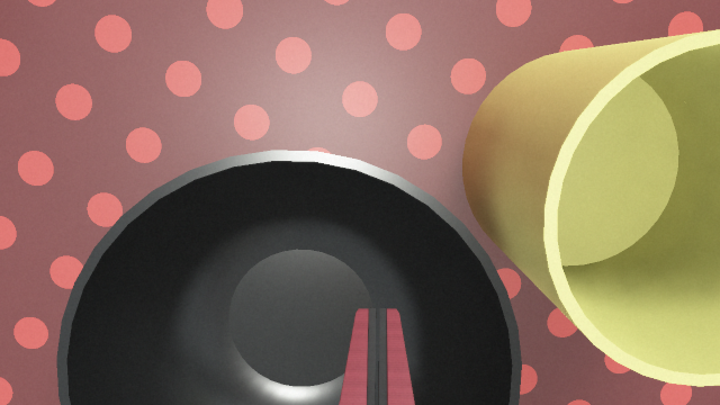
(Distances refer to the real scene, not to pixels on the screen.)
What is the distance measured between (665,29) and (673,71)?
38mm

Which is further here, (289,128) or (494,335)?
(289,128)

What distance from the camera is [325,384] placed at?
0.252 metres

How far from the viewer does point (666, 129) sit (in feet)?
0.782

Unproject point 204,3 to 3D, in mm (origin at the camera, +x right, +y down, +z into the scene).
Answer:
(-55, -70, 229)

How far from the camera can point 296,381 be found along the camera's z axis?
25.1cm

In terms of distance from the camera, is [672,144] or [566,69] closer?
[566,69]

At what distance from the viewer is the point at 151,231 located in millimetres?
206

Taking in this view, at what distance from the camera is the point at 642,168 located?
241mm

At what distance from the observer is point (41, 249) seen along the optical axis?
0.796 ft

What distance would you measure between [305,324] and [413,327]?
0.041 m

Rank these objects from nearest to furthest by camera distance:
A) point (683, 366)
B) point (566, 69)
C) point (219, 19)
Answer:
point (683, 366) → point (566, 69) → point (219, 19)

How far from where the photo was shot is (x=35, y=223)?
241 millimetres

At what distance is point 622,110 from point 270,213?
0.133m

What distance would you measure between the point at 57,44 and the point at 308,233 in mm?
111

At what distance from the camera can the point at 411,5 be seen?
0.231m

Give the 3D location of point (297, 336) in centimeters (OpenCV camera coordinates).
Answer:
(-2.4, 5.1, 24.8)
